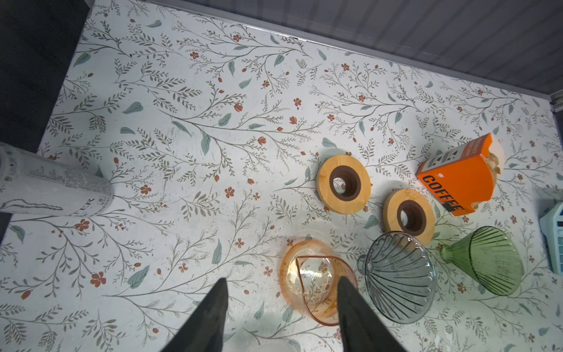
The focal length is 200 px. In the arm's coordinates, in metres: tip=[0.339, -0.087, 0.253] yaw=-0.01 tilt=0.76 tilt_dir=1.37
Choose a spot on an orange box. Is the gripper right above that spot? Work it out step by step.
Orange box: pixel (456, 179)
Going straight down, the gripper lands at: (252, 253)
Gap right in the image ≈ 0.354 m
Gap up in the image ≈ 0.112 m
Image right, in the arm's axes = (cos(yaw), sin(yaw)) = (cos(-0.01), sin(-0.01)) = (1.000, -0.010)
Image up, in the arm's axes = (-sin(yaw), cos(yaw)) = (0.010, 1.000)
Move = gap right · image right + gap up · image up = 0.354 · (1.000, -0.010) + 0.112 · (0.010, 1.000) = (0.355, 0.108) m
New position = tip + move = (0.339, -0.087) + (0.355, 0.108) = (0.694, 0.021) m
Distance to move = √(0.355² + 0.108²) = 0.371 m
Lined up (within 0.02 m)? 0.371 ≥ 0.02, so no
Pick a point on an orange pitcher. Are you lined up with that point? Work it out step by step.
Orange pitcher: pixel (311, 274)
Going straight down, the gripper lands at: (252, 253)
Gap right in the image ≈ 0.097 m
Gap up in the image ≈ -0.034 m
Image right, in the arm's axes = (cos(yaw), sin(yaw)) = (cos(-0.01), sin(-0.01)) = (1.000, -0.010)
Image up, in the arm's axes = (-sin(yaw), cos(yaw)) = (0.010, 1.000)
Move = gap right · image right + gap up · image up = 0.097 · (1.000, -0.010) + (-0.034) · (0.010, 1.000) = (0.097, -0.035) m
New position = tip + move = (0.339, -0.087) + (0.097, -0.035) = (0.436, -0.122) m
Distance to move = √(0.097² + (-0.035)²) = 0.103 m
Lined up (within 0.02 m)? 0.103 ≥ 0.02, so no
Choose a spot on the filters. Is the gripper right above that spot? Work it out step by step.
Filters: pixel (495, 158)
Going straight down, the gripper lands at: (252, 253)
Gap right in the image ≈ 0.381 m
Gap up in the image ≈ 0.135 m
Image right, in the arm's axes = (cos(yaw), sin(yaw)) = (cos(-0.01), sin(-0.01)) = (1.000, -0.010)
Image up, in the arm's axes = (-sin(yaw), cos(yaw)) = (0.010, 1.000)
Move = gap right · image right + gap up · image up = 0.381 · (1.000, -0.010) + 0.135 · (0.010, 1.000) = (0.382, 0.131) m
New position = tip + move = (0.339, -0.087) + (0.382, 0.131) = (0.721, 0.044) m
Distance to move = √(0.382² + 0.131²) = 0.404 m
Lined up (within 0.02 m)? 0.404 ≥ 0.02, so no
